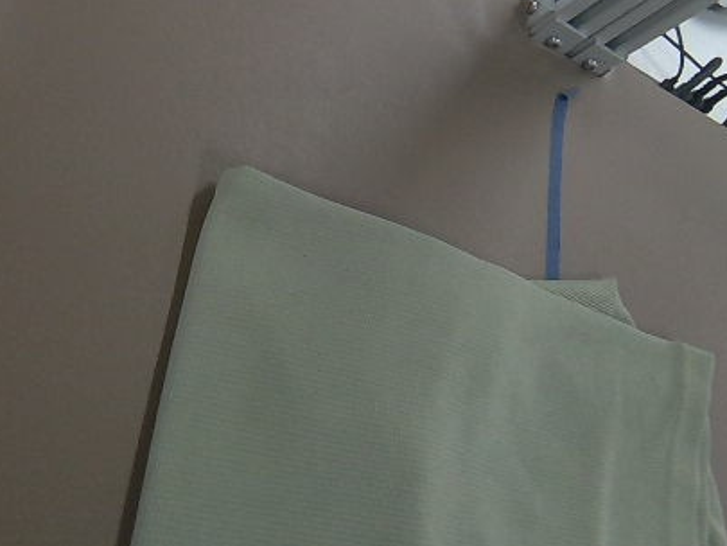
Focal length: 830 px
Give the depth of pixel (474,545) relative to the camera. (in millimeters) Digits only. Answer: 386
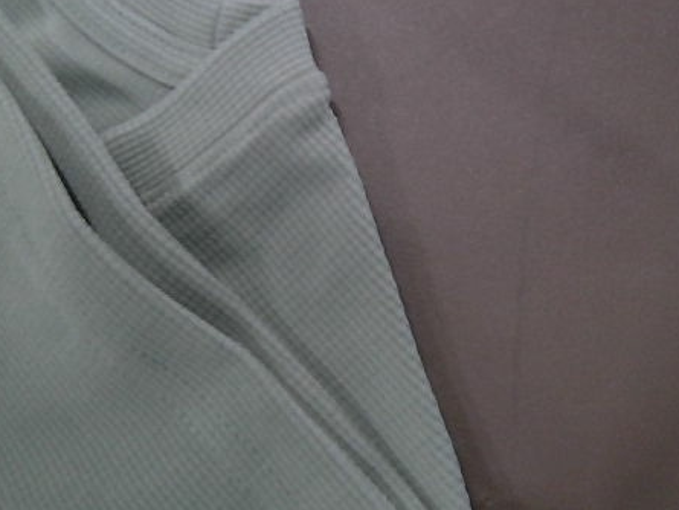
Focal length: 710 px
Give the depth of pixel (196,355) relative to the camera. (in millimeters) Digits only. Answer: 162
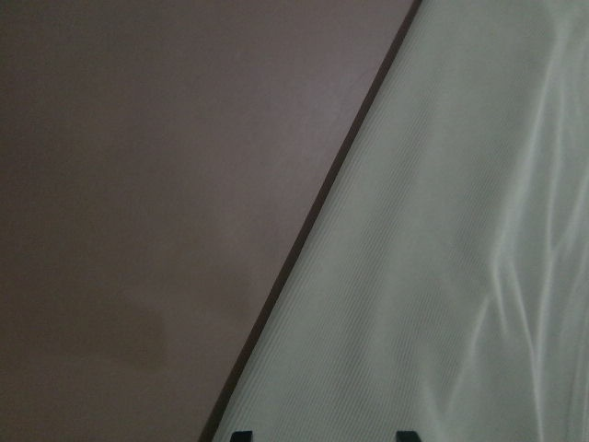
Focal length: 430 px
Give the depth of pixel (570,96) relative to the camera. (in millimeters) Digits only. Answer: 409
